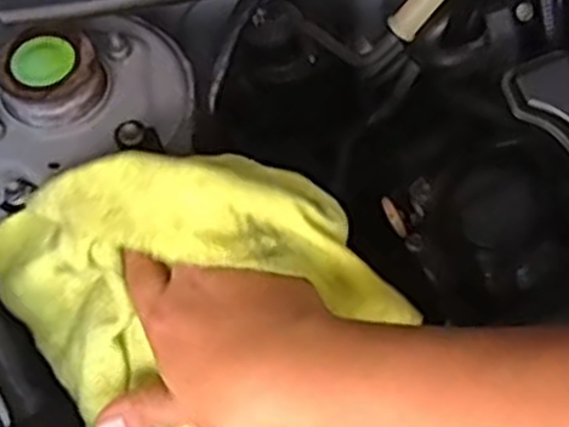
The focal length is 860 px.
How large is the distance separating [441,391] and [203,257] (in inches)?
6.52

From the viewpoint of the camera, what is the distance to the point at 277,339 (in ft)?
1.384

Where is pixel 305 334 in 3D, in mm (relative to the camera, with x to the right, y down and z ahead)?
(11, 59, 417)

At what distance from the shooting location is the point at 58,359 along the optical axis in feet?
1.850

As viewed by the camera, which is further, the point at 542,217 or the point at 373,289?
the point at 542,217

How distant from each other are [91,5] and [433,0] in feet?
0.859

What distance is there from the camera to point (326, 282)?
1.623 feet

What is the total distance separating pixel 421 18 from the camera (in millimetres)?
641

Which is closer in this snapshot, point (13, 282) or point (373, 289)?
point (373, 289)

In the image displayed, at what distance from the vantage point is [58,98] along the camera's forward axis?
0.598 m

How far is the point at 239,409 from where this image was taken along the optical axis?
423mm

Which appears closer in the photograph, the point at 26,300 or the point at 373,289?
the point at 373,289

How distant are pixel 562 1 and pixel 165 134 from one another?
0.968ft

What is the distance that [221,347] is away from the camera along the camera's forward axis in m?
0.434

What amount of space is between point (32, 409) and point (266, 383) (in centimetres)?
24.3

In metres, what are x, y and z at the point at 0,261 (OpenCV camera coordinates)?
(-0.181, 0.031, 0.584)

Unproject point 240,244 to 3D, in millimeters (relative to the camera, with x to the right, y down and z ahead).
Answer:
(-23, 17, 476)

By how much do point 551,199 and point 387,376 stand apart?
9.41 inches

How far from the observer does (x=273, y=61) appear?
0.769 meters

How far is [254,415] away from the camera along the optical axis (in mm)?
420

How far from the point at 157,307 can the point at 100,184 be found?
0.244ft
